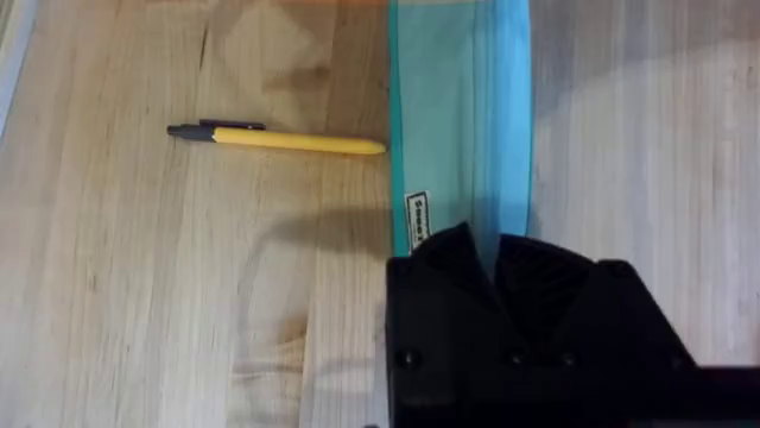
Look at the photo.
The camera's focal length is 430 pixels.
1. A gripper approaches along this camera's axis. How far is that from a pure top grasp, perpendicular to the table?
Roughly 7 degrees
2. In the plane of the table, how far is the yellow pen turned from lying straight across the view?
Roughly 5 degrees
